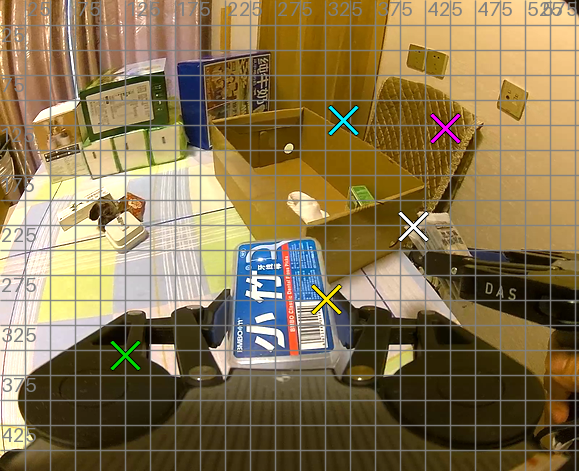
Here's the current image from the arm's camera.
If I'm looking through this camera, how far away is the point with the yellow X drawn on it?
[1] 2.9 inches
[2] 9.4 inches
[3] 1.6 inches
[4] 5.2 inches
[4]
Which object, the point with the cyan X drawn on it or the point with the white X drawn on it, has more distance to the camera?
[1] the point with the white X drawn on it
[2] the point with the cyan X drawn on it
[2]
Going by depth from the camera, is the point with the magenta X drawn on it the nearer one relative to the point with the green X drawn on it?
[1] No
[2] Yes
[1]
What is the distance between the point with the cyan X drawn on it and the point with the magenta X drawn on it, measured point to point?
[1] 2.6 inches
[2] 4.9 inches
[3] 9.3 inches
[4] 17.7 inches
[4]
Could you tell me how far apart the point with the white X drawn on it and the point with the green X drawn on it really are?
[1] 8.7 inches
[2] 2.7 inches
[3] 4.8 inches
[1]
